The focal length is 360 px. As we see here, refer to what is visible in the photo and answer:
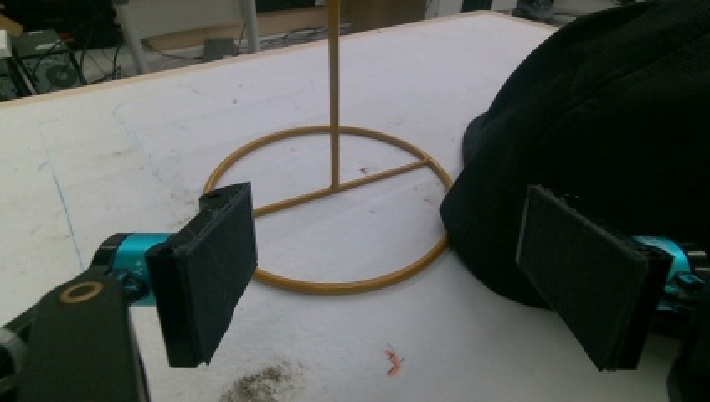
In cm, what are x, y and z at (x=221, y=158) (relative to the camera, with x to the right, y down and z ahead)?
(-9.6, -3.1, 26.3)

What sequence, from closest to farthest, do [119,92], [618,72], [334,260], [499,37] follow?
1. [618,72]
2. [334,260]
3. [119,92]
4. [499,37]

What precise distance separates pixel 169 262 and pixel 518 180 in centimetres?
14.3

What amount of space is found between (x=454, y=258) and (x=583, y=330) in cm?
11.9

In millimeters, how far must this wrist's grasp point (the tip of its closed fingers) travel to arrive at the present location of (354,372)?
73

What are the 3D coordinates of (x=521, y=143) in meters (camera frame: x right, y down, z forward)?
(0.073, -0.025, 0.158)

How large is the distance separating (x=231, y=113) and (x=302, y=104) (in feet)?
0.204

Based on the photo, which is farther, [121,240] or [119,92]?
[119,92]

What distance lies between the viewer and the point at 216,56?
2.118 meters

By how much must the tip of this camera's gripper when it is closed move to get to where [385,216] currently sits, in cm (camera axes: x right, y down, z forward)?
(0.9, 0.2, 10.8)

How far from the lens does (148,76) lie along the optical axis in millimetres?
369

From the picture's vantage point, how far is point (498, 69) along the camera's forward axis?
422 millimetres

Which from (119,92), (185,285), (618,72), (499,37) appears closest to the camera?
(185,285)

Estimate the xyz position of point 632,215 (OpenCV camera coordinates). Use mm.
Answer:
(102, 5, 133)

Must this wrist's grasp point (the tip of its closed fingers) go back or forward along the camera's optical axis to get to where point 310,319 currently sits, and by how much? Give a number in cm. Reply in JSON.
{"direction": "forward", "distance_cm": 5.3}

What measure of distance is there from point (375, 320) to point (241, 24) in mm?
2674

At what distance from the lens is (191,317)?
70mm

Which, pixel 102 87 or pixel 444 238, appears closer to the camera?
pixel 444 238

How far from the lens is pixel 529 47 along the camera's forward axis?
494 mm

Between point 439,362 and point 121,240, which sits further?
point 439,362

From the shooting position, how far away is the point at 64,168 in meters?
0.247

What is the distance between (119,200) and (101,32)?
266.6cm

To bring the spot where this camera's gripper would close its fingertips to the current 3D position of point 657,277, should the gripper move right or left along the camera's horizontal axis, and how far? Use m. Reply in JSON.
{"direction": "right", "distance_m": 0.044}

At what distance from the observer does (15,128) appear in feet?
0.928

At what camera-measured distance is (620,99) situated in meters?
0.132

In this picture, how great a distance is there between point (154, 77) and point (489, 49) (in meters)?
0.404

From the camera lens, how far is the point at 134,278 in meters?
0.075
